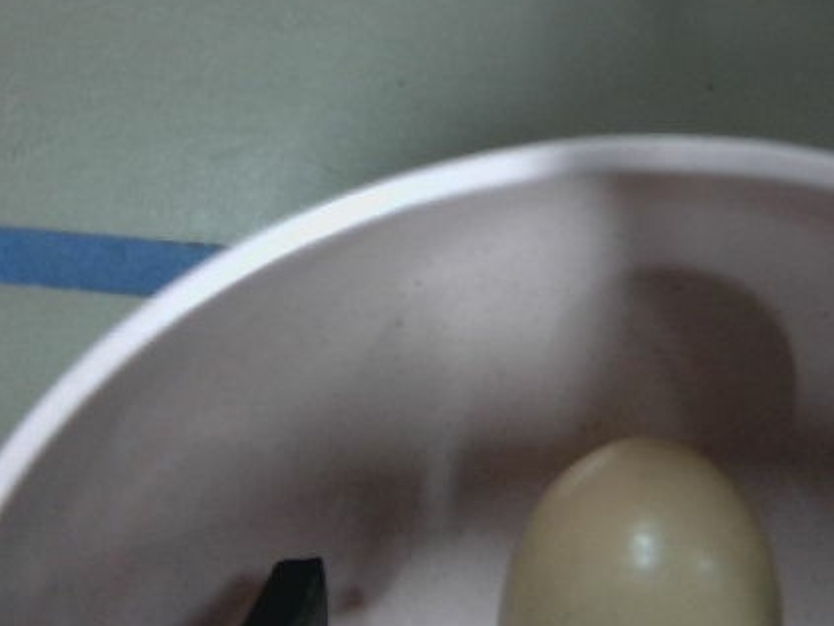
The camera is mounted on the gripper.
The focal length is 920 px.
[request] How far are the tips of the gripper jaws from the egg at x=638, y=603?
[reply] Estimated at 1.3 inches.
